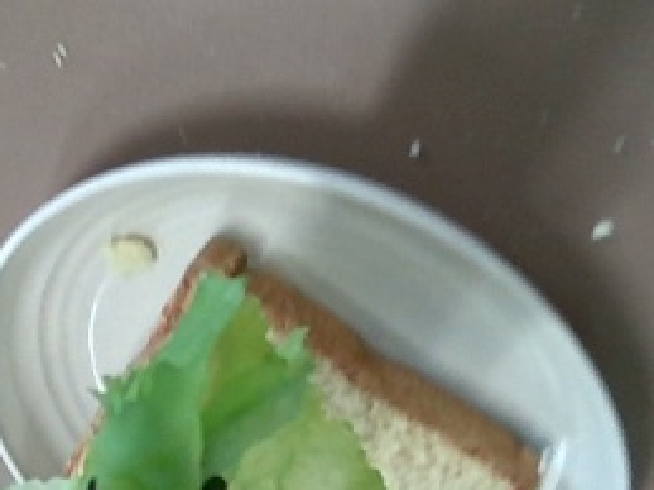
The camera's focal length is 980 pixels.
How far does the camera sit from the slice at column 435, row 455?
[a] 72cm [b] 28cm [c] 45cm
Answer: [b] 28cm
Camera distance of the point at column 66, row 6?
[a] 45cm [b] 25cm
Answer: [b] 25cm
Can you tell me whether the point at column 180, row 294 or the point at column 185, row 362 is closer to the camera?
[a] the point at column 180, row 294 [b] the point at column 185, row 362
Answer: [b] the point at column 185, row 362
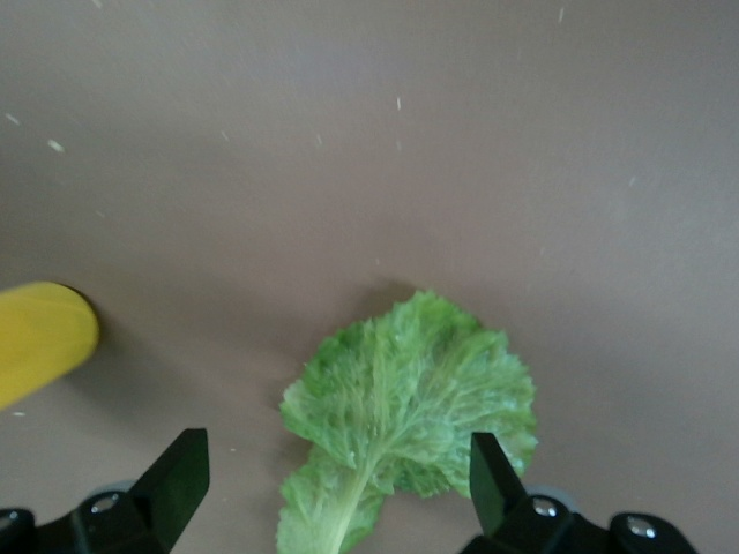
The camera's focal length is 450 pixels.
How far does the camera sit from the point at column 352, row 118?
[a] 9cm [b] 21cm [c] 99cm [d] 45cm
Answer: [b] 21cm
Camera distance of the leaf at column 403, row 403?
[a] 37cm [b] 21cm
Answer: [b] 21cm
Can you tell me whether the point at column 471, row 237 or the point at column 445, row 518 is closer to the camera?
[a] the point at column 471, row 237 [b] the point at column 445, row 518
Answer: [a] the point at column 471, row 237
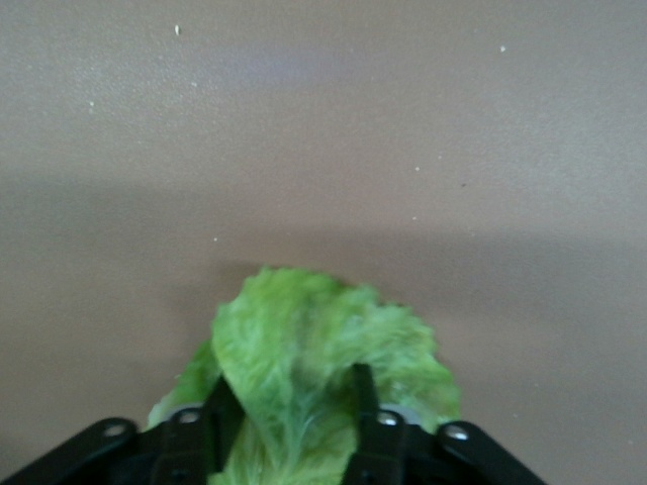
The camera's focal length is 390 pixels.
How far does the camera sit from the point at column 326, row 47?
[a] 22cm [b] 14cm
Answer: [b] 14cm
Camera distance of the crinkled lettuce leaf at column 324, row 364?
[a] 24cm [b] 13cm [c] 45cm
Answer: [b] 13cm
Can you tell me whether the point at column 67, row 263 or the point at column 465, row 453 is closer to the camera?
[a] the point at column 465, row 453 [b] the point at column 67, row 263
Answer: [a] the point at column 465, row 453
